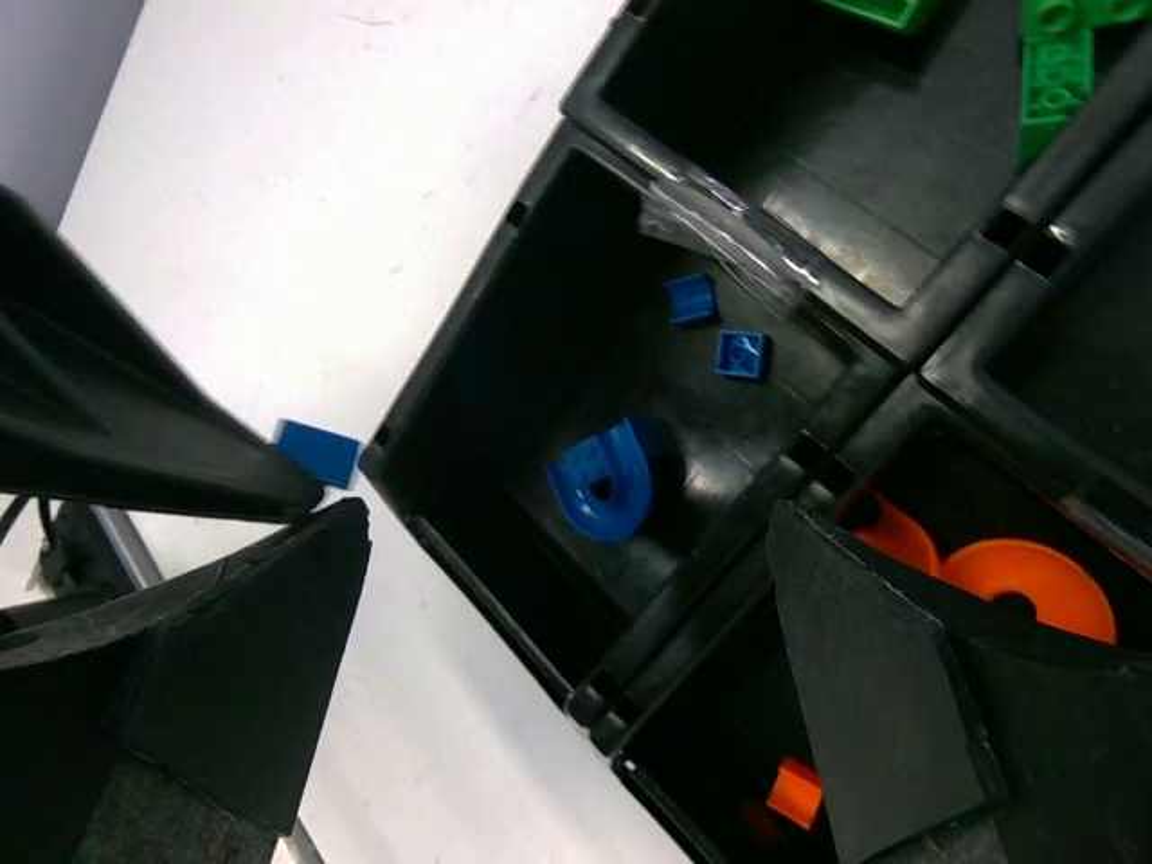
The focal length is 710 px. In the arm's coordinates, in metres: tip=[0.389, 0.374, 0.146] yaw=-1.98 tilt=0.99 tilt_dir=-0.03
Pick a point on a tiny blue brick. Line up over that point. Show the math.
Tiny blue brick: at (326, 454)
Where the gripper would land: (752, 482)
Offset right in the picture ≈ -0.033 m
Offset up in the picture ≈ 0.014 m
Picture right, in the arm's axes = (cos(yaw), sin(yaw)) = (cos(-1.98), sin(-1.98)) = (-0.398, -0.917)
Picture up, in the arm's axes = (-sin(yaw), cos(yaw)) = (0.917, -0.398)
Move = offset right × picture right + offset up × picture up = -0.033 × (-0.398, -0.917) + 0.014 × (0.917, -0.398) = (0.026, 0.025) m
New position = tip + move = (0.389, 0.374) + (0.026, 0.025) = (0.415, 0.399) m
Length of the move = √(0.026² + 0.025²) = 0.036 m
Lined up to begin with (within 0.02 m)? 0.036 ≥ 0.02, so no
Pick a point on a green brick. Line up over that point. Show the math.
Green brick: at (1057, 63)
Where the gripper would land: (752, 482)
Offset right in the picture ≈ 0.095 m
Offset up in the picture ≈ 0.121 m
Picture right, in the arm's axes = (cos(yaw), sin(yaw)) = (cos(-1.98), sin(-1.98)) = (-0.398, -0.917)
Picture up, in the arm's axes = (-sin(yaw), cos(yaw)) = (0.917, -0.398)
Move = offset right × picture right + offset up × picture up = 0.095 × (-0.398, -0.917) + 0.121 × (0.917, -0.398) = (0.073, -0.135) m
New position = tip + move = (0.389, 0.374) + (0.073, -0.135) = (0.462, 0.239) m
Length of the move = √(0.073² + (-0.135)²) = 0.153 m
Lined up to begin with (within 0.02 m)? 0.153 ≥ 0.02, so no
